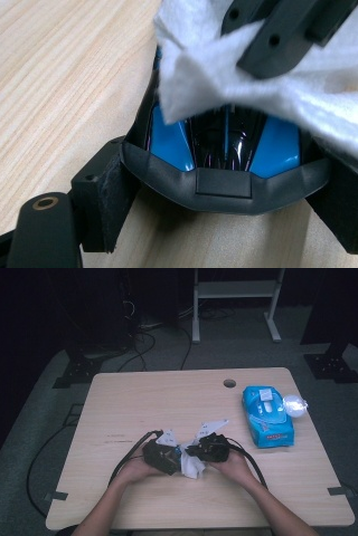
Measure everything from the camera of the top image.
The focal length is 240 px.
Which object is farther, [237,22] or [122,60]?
[122,60]

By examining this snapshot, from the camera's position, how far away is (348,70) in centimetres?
8.7

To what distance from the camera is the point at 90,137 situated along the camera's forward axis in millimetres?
122

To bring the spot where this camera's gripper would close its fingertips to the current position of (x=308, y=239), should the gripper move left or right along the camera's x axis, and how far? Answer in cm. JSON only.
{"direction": "right", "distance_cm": 3.5}

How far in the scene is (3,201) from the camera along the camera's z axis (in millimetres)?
112

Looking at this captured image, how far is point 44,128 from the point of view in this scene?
12.6cm

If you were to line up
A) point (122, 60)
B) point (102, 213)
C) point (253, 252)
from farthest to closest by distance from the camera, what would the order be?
point (122, 60)
point (253, 252)
point (102, 213)

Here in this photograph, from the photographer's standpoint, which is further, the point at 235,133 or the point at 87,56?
the point at 87,56

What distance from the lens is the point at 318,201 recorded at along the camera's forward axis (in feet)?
0.26

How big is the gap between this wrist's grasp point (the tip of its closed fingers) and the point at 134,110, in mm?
48

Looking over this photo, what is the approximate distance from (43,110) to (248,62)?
111 millimetres

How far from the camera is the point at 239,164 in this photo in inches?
2.87

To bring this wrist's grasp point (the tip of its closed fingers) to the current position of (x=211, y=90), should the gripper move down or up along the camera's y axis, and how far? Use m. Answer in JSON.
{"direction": "up", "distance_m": 0.020}

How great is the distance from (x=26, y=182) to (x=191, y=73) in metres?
0.09

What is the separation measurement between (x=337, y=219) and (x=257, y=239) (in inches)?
1.44

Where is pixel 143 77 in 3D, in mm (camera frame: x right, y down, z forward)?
(-19, -31, 136)

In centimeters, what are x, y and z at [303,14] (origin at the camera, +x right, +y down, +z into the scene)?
(3.2, -3.1, 5.9)

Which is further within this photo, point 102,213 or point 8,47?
point 8,47

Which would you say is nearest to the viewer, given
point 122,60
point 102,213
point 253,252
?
point 102,213

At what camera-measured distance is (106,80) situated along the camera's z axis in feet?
0.45

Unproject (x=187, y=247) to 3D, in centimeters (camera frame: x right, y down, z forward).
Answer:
(0.4, 4.6, 9.8)

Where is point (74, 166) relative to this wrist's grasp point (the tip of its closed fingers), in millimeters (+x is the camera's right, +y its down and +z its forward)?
(-66, 7, 4)

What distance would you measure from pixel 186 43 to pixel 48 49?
0.341ft

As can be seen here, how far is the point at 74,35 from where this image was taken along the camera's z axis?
0.15 metres

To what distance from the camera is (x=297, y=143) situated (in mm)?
73

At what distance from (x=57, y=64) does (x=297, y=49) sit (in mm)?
129
